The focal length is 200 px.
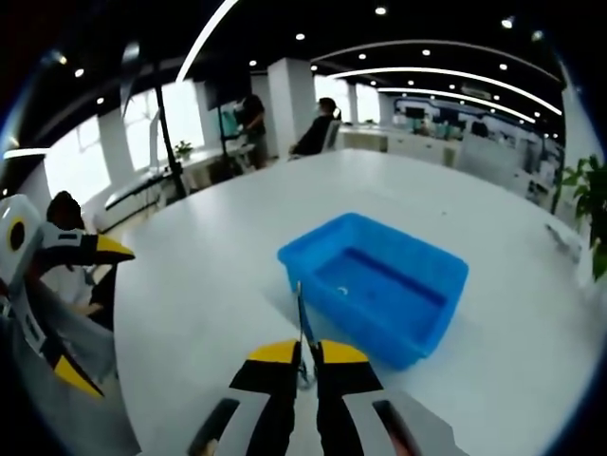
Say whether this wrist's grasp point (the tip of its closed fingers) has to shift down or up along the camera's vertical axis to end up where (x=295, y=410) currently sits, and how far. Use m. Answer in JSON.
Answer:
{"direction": "down", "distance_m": 0.074}

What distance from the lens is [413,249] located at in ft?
0.686

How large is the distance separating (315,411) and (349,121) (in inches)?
242.16

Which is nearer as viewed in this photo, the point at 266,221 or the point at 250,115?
the point at 266,221

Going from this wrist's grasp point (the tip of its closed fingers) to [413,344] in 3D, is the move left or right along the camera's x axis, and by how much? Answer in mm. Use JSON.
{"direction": "right", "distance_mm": 71}

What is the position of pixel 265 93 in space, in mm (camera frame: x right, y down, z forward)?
(-934, -3325, 3559)

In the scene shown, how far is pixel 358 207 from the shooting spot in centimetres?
40.2

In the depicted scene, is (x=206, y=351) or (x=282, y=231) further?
(x=282, y=231)

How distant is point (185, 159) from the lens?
229.6cm

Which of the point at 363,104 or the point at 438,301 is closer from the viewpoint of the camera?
the point at 438,301

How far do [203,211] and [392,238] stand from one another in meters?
0.451

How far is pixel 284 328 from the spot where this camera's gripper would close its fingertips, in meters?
0.075

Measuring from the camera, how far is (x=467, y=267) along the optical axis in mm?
158

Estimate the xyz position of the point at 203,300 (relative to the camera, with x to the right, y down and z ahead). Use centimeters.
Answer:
(-13.1, 7.5, 22.4)

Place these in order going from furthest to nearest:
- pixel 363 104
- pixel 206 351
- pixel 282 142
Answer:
1. pixel 363 104
2. pixel 282 142
3. pixel 206 351

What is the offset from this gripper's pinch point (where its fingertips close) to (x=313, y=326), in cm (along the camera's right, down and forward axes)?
(0.3, 2.3, 6.4)

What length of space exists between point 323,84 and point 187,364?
5.597 meters

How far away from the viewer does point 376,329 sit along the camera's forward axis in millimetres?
139

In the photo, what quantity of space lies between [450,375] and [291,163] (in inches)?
33.23

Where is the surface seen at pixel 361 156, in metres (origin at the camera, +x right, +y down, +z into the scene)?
(0.262, -0.403, 0.868)

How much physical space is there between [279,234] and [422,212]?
295mm

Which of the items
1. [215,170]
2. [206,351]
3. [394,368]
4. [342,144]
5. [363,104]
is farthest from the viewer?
[363,104]

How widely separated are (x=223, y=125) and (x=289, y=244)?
1.762 metres

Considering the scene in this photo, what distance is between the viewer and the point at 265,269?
26.8 centimetres

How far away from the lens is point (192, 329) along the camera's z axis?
0.188 meters

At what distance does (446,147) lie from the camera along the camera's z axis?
182.9cm

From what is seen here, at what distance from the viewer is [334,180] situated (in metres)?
0.562
